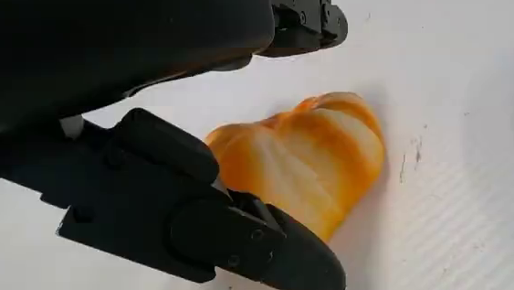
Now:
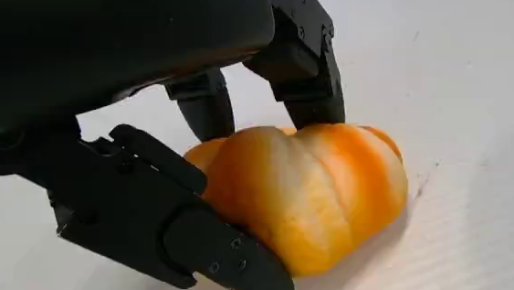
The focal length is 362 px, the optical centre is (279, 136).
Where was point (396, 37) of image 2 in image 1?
[351, 20]
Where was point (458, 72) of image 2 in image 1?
[418, 36]
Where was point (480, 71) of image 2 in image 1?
[437, 30]
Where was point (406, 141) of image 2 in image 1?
[390, 113]
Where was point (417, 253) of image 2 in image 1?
[432, 212]
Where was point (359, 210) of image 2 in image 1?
moved
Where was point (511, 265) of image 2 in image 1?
out of view
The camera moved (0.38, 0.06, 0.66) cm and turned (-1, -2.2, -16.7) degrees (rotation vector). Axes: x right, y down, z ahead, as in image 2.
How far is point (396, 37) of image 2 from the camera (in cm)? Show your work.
In image 1: (351, 20)
Lens distortion: small
Corrected for the turn = (351, 20) rotated by (1, 2.2, 16.7) degrees = (398, 40)
Disparity in y = 40 − 37 = 3 px, too small to triangulate
Depth ≈ 30.4 cm
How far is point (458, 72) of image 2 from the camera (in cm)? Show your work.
In image 1: (418, 36)
Lens distortion: small
Corrected for the turn = (418, 36) rotated by (1, 2.2, 16.7) degrees = (459, 75)
Disparity in y = 75 − 72 = 3 px, too small to triangulate
Depth ≈ 24.7 cm
